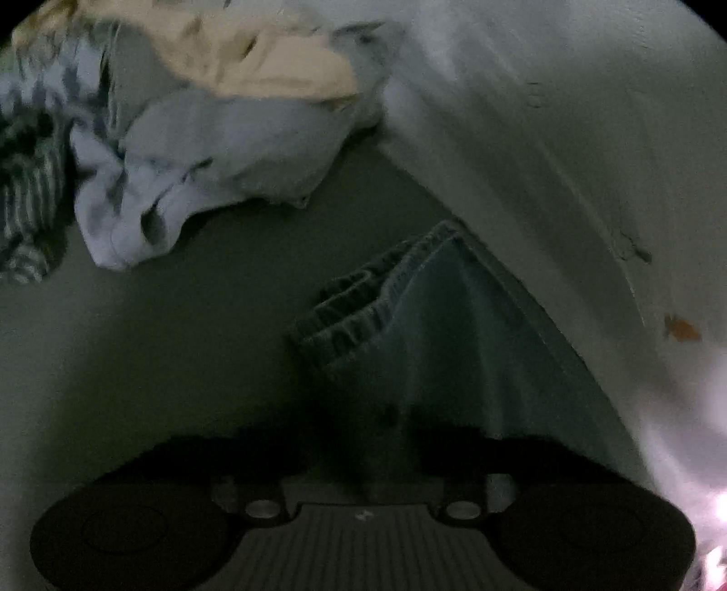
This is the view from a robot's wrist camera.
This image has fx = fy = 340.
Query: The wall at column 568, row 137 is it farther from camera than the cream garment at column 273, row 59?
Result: Yes.
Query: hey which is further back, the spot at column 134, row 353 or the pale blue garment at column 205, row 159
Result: pale blue garment at column 205, row 159
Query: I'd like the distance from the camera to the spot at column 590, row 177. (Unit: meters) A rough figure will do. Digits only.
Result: 0.29
